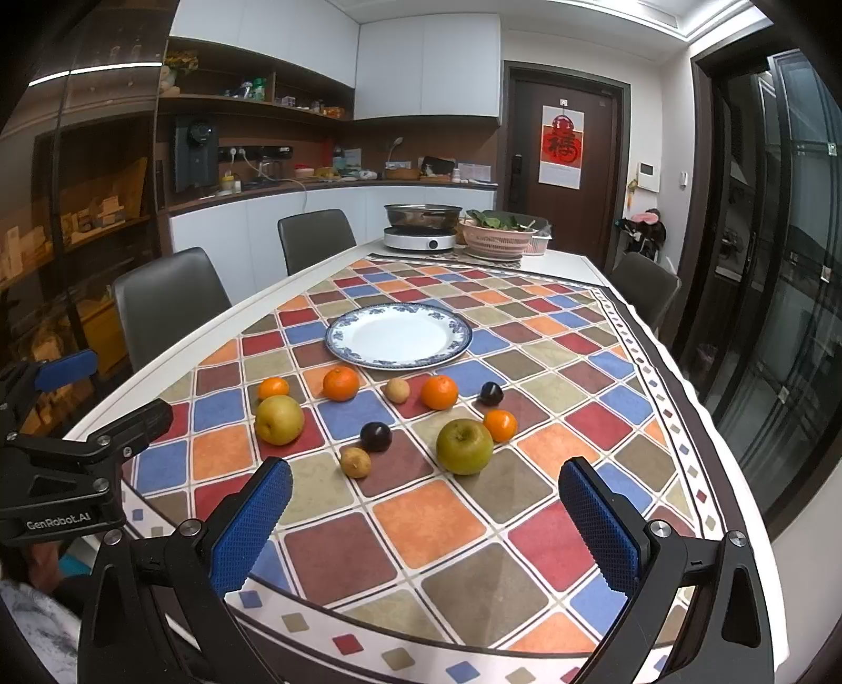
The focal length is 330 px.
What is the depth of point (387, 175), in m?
2.091
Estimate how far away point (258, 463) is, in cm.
26.8
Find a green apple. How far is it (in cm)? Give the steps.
Position in the image: (463, 445)
Edges: (436, 446), (493, 446)
Apparent span = 493 − 436 = 57 px
True span ≈ 4.7 cm
Depth = focal length × true span ÷ apparent span = 330 × 4.7 ÷ 57 = 27.2 cm
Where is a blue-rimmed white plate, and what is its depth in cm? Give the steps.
Position in the image: (396, 335)
Edges: (326, 336), (471, 336)
Apparent span = 471 − 326 = 145 px
True span ≈ 21.5 cm
Depth = focal length × true span ÷ apparent span = 330 × 21.5 ÷ 145 = 48.9 cm
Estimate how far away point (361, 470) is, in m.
0.257
